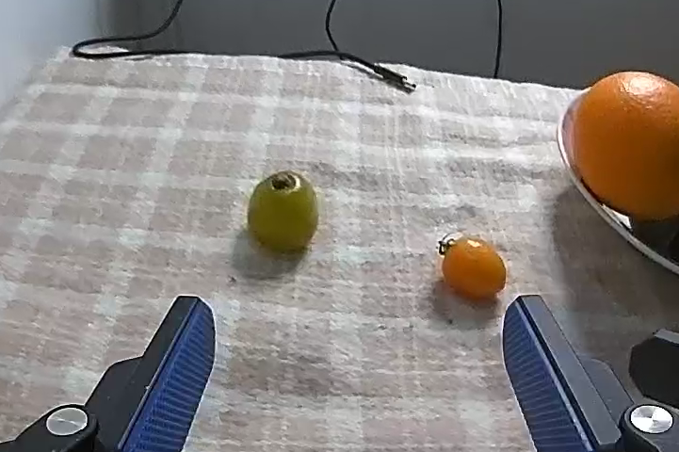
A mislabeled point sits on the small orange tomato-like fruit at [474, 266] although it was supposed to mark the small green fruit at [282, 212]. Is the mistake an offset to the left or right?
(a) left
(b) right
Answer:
b
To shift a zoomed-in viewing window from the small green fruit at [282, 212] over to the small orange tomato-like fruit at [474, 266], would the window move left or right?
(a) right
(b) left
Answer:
a
